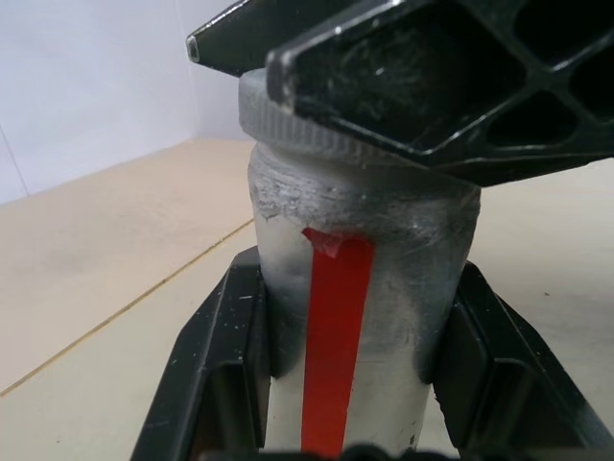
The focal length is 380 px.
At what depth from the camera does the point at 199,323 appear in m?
0.065

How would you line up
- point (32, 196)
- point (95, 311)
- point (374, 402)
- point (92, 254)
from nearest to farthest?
point (374, 402)
point (95, 311)
point (92, 254)
point (32, 196)

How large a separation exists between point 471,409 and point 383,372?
0.052 ft

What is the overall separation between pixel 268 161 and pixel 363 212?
0.68 inches

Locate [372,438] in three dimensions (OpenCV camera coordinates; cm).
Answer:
(1.4, 4.4, 8.1)

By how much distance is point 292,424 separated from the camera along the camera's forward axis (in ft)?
0.276

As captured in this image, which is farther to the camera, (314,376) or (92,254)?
(92,254)

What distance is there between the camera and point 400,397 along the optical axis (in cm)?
7.6

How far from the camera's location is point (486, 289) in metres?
0.072

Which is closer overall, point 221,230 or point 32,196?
point 221,230

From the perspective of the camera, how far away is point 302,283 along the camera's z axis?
65 millimetres

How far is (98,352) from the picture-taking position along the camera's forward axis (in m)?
0.246

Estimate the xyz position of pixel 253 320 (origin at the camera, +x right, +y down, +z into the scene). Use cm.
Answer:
(-0.9, 1.5, 6.5)

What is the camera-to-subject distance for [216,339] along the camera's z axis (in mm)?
61

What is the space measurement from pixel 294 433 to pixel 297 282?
0.042 m

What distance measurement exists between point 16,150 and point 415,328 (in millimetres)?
675

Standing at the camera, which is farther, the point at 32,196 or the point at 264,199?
the point at 32,196

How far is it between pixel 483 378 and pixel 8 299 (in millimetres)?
377

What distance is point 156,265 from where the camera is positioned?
1.128ft

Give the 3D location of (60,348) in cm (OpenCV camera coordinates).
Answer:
(-16.5, 7.8, 25.1)

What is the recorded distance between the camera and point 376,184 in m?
0.055

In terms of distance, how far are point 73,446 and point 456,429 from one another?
195 millimetres

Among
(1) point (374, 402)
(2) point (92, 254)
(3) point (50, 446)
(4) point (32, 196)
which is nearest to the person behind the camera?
(1) point (374, 402)
